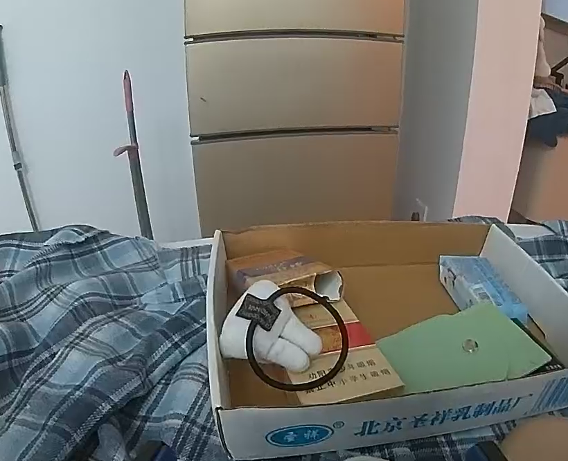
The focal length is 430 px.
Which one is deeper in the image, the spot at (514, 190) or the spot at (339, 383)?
That's the spot at (514, 190).
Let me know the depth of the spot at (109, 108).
54.8 in from the camera.
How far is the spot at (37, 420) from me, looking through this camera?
Approximately 7.1 in.
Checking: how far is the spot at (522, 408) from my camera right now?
7.6 in from the camera.
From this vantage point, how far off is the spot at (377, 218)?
45.9 in from the camera.
